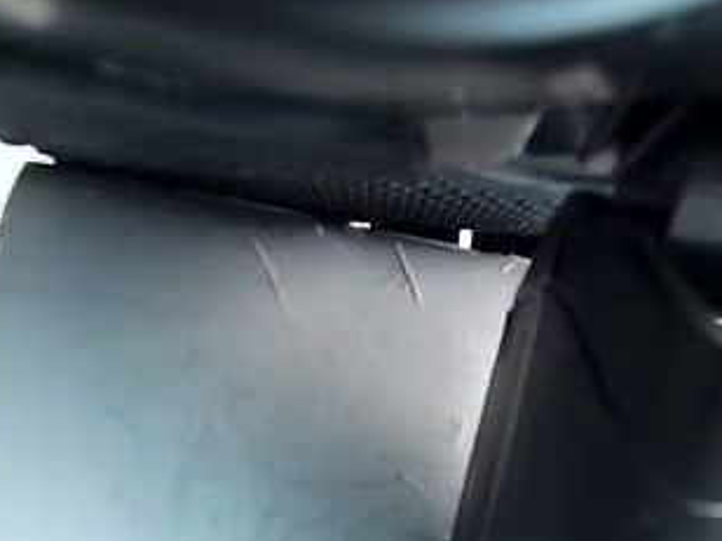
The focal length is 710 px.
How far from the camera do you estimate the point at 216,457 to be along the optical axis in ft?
0.259

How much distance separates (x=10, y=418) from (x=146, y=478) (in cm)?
1.6

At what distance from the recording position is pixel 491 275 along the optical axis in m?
0.087

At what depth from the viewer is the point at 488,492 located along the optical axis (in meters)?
0.067

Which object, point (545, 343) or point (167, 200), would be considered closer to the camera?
point (545, 343)

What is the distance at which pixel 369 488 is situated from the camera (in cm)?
7.9

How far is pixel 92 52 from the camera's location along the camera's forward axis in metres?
0.057

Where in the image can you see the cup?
(200, 490)

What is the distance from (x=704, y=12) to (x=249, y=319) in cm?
5.4

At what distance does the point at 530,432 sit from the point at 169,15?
43 millimetres

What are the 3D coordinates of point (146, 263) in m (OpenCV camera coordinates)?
(-0.024, 0.000, 0.083)

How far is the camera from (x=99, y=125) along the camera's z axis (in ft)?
0.219

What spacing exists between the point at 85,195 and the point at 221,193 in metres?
0.015

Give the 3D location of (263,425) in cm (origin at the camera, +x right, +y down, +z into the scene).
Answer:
(-1.1, 1.8, 8.0)

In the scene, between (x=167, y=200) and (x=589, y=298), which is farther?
(x=167, y=200)

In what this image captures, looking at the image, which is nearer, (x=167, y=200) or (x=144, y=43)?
(x=144, y=43)

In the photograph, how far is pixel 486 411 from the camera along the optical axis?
6.9 centimetres

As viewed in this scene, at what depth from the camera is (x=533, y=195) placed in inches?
2.95
